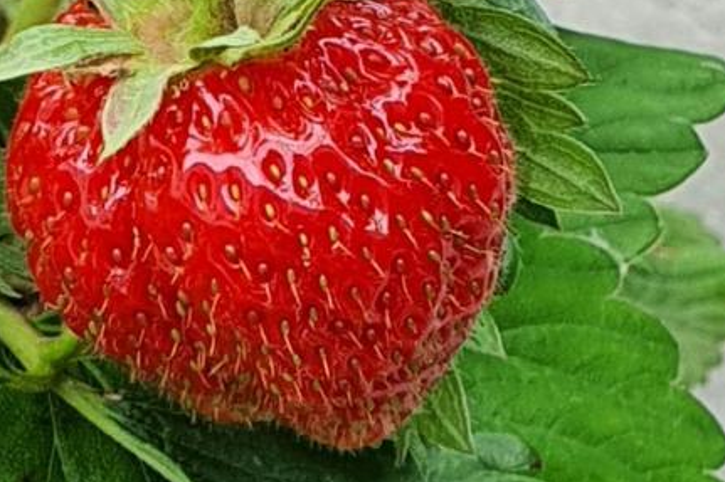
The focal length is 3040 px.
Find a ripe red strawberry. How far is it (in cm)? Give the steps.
Pixel: (280, 220)
Edges: (32, 261), (512, 180)
Size in the image = √((512 − 32)² + (261 − 180)²) = 487 px
Actual size ≈ 3.4 cm
Distance = focal length × actual size / size in the image = 3040 × 3.4 / 487 = 21.2 cm
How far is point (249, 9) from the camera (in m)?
0.22
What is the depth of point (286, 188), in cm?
20.9
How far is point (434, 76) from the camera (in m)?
0.21
